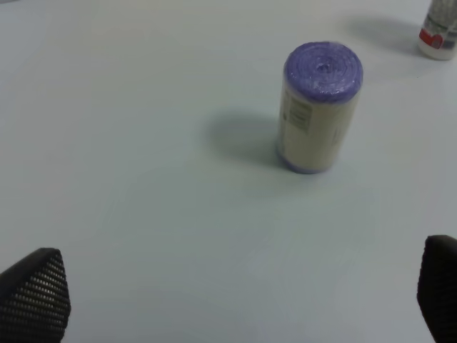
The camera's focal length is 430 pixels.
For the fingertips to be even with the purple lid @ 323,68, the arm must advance 25.4 cm.
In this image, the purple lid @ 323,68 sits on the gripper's right.
